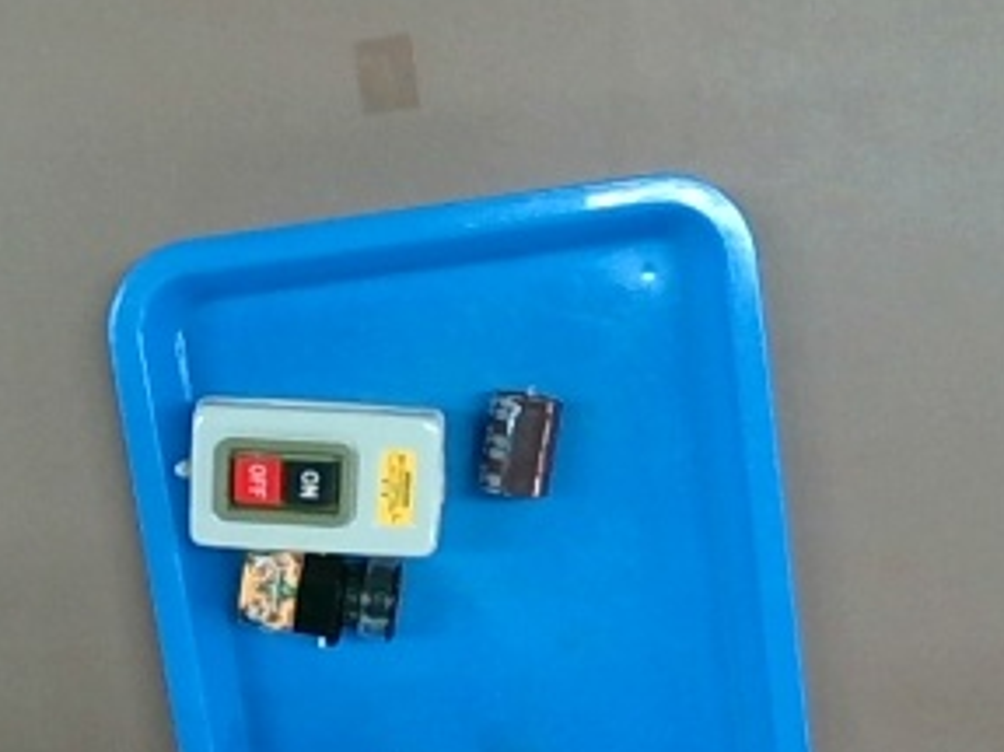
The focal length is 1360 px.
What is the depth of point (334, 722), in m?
0.59
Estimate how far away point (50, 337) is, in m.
0.57
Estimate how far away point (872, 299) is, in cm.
57.5
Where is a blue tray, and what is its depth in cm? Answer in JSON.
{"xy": [582, 690], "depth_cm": 59.5}
